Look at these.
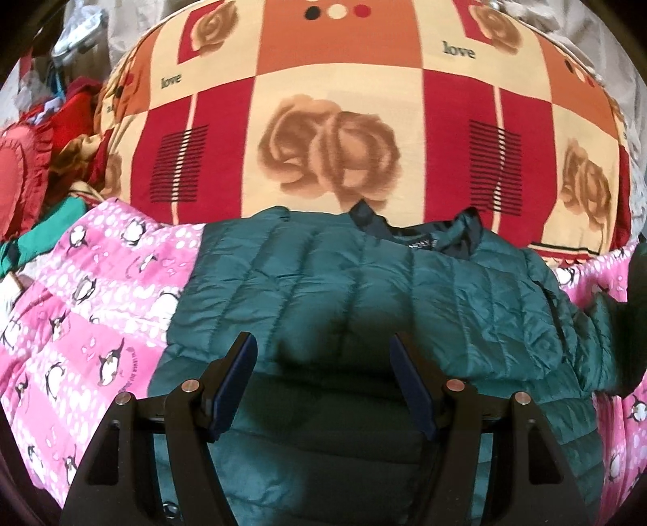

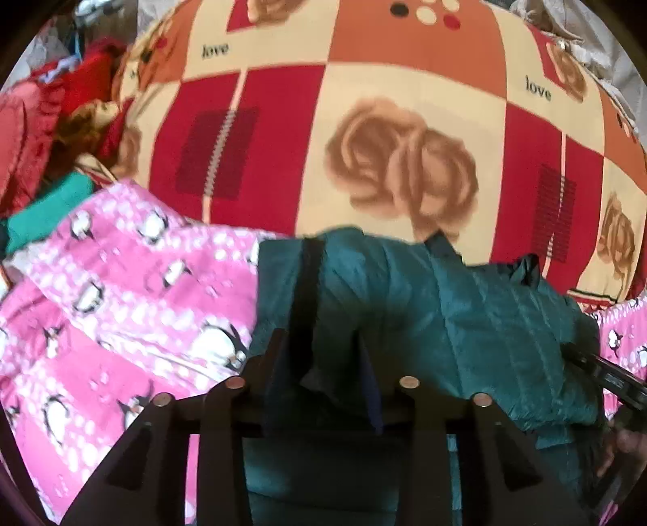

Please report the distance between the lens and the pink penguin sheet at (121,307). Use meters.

Estimated at 0.194 m.

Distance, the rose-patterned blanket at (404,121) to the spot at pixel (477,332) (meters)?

About 0.254 m apart.

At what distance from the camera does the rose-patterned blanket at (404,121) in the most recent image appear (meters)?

Approximately 0.257 m.

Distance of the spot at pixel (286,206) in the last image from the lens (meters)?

The spot at pixel (286,206) in the last image sits about 0.304 m away.

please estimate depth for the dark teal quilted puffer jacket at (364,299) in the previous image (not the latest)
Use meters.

Roughly 0.195 m from the viewpoint.

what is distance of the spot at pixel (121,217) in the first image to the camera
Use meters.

Approximately 0.326 m.

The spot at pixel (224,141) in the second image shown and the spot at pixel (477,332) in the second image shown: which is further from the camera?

The spot at pixel (224,141) in the second image shown is deeper.

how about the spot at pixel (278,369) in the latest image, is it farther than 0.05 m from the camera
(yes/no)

yes

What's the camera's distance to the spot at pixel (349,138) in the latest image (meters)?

Close to 0.274 m.

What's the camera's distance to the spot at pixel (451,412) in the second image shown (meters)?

Close to 0.064 m.

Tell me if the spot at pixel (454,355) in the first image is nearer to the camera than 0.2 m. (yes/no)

yes

